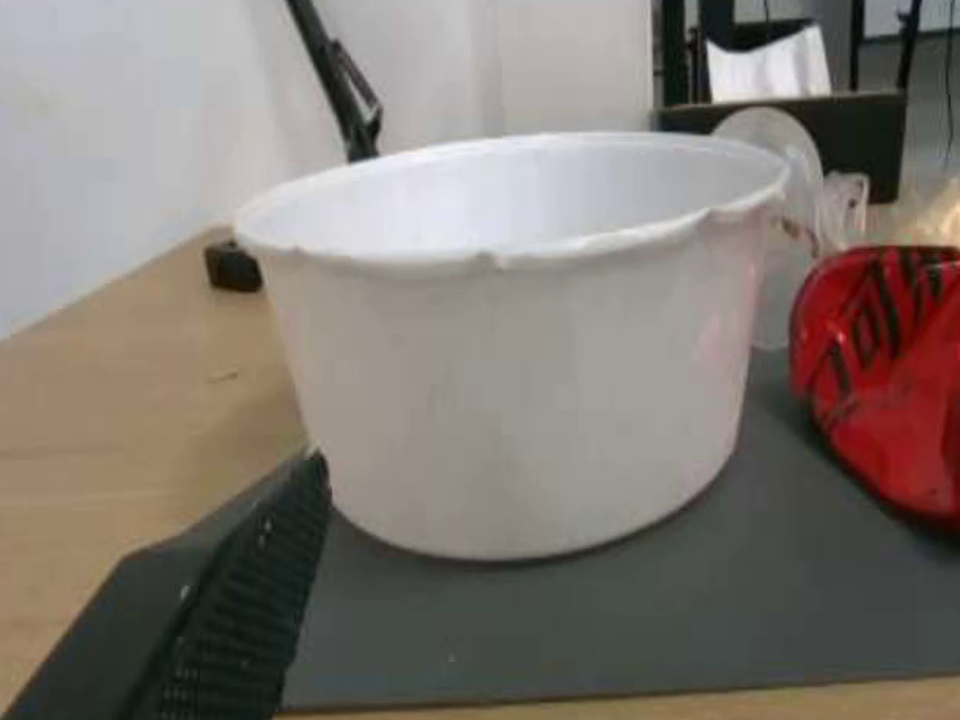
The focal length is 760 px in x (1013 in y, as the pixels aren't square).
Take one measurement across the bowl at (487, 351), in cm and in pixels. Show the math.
Physical size ≈ 18.1 cm
Edges: (290, 371), (750, 325)
Size in the image = sqrt((750 - 290)^2 + (371 - 325)^2) = 462 px
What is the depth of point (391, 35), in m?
0.801
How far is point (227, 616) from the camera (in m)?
0.089
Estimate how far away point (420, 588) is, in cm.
28.7
